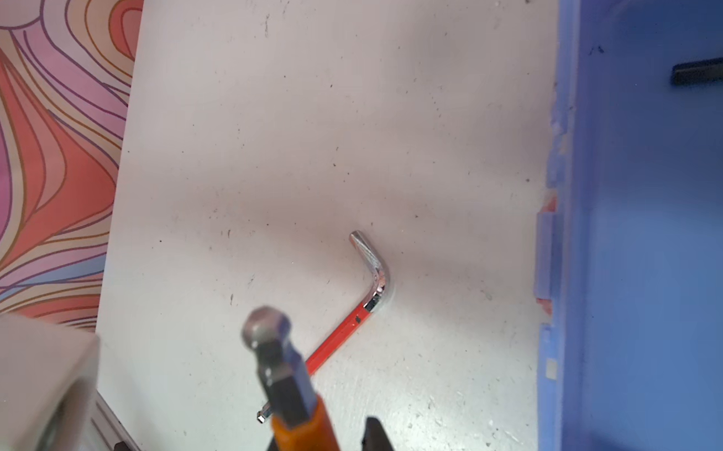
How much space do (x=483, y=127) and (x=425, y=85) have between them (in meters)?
0.052

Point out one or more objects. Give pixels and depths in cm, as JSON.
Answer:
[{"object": "red hex key", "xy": [341, 335], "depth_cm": 27.8}]

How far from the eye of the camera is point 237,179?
0.375 m

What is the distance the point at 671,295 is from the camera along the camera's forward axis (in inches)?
7.35

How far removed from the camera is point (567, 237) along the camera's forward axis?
0.147m

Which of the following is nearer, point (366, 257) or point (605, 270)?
point (605, 270)

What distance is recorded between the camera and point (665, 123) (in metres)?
0.193

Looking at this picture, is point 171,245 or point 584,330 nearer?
point 584,330

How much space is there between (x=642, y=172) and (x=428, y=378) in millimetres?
160

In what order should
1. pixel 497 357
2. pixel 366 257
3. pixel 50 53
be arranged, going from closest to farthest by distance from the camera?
1. pixel 497 357
2. pixel 366 257
3. pixel 50 53

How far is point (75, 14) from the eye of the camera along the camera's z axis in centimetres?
51.5

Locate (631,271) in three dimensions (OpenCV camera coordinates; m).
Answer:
(0.129, 0.021, 0.195)

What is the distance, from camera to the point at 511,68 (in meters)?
0.236

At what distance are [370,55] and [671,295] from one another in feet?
0.761

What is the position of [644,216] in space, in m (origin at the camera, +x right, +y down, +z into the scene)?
(0.134, -0.004, 0.194)

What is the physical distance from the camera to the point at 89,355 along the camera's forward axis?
2.87 inches

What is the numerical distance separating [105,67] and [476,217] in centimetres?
62.3

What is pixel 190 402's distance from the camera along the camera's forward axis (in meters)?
0.395
